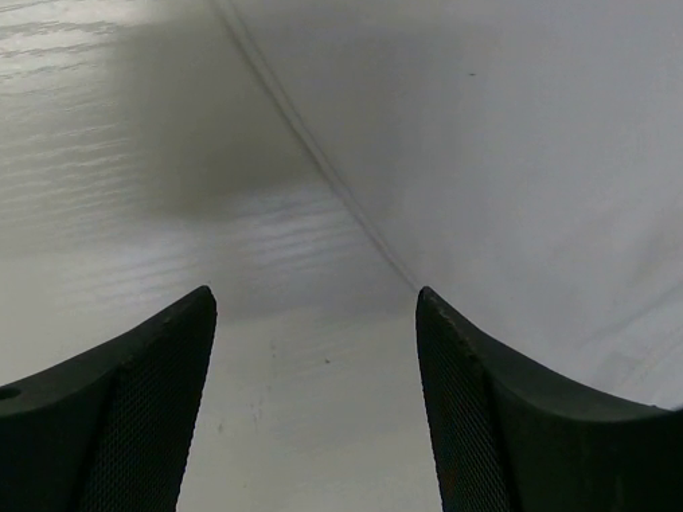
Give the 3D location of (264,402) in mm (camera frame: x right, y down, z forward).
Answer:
(-31, 58, 210)

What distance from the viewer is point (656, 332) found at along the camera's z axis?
237mm

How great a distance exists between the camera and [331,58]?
151 millimetres

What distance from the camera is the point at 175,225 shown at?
0.166m

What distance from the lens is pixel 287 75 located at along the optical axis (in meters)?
0.151

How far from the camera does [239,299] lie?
0.184m

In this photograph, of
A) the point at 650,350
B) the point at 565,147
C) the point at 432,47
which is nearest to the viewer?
the point at 432,47

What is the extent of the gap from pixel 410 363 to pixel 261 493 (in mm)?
91

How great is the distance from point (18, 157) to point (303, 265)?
9.2 cm

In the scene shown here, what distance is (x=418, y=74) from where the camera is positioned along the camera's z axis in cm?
15.8

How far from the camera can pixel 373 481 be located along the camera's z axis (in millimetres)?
247

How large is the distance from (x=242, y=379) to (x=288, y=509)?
8.3 centimetres

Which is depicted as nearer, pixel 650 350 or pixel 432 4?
pixel 432 4

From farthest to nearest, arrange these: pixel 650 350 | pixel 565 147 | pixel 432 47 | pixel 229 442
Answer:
pixel 650 350, pixel 229 442, pixel 565 147, pixel 432 47

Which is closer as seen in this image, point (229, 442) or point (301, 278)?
point (301, 278)

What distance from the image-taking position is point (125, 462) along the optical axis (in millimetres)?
85

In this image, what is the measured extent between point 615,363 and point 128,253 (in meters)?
0.212

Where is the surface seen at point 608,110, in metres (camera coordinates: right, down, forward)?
(0.091, -0.049, 0.178)

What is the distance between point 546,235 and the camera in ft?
0.650

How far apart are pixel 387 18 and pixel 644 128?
0.336ft

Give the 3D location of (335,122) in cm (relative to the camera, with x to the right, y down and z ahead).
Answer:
(-0.2, -4.1, 16.1)

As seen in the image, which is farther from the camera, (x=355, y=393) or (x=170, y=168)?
(x=355, y=393)

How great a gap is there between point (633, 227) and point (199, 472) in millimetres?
201
